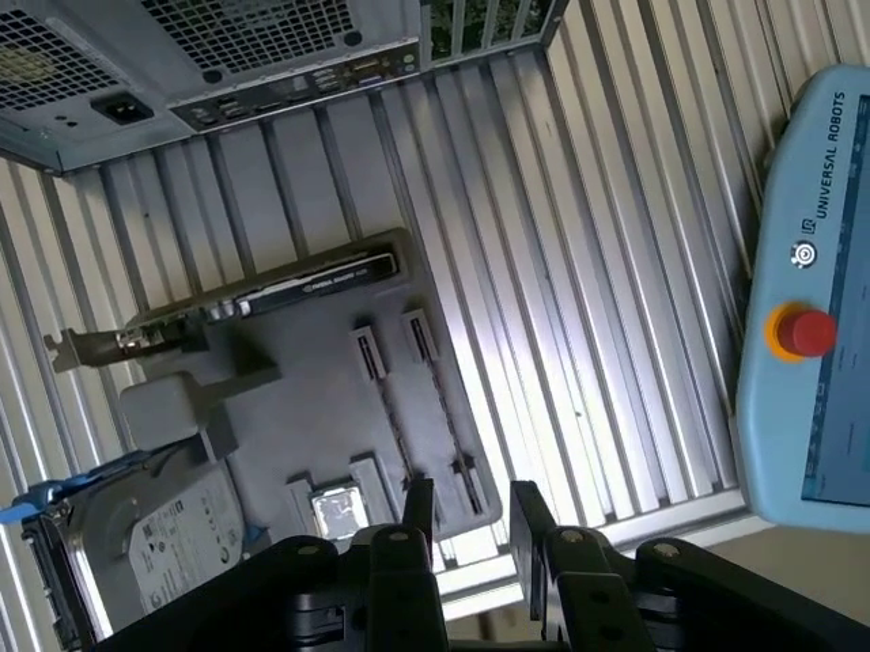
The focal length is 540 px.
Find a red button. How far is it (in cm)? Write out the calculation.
Location: (808, 332)
Opposite edges: (806, 309), (806, 356)
Size in pixels = 356 - 309 = 47 px
True size: about 2.8 cm
Depth = focal length * true size / size in pixels = 540 * 2.8 / 47 = 32.2 cm
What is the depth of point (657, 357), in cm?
37.9
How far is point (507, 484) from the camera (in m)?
0.38
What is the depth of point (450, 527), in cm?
37.2
